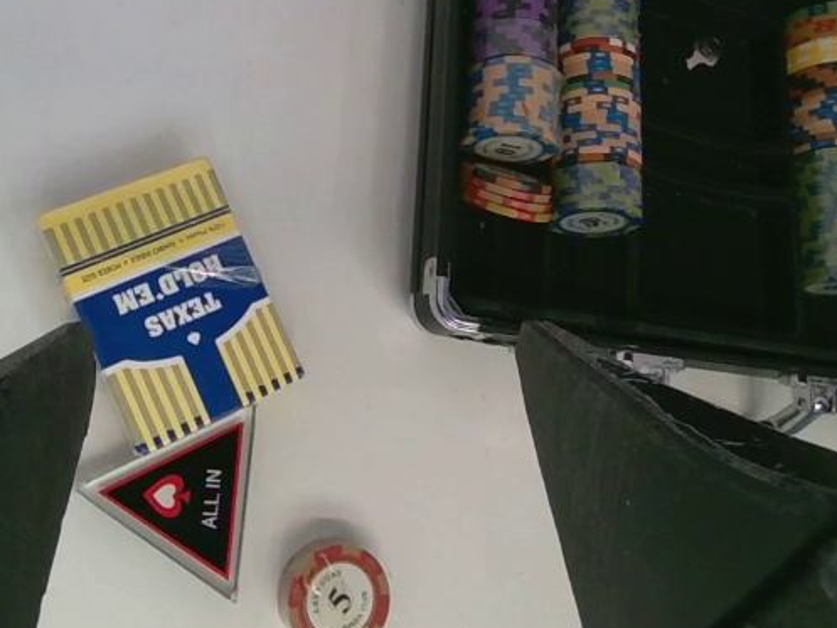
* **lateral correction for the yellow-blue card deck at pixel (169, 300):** left
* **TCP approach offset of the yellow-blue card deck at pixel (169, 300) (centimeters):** 7
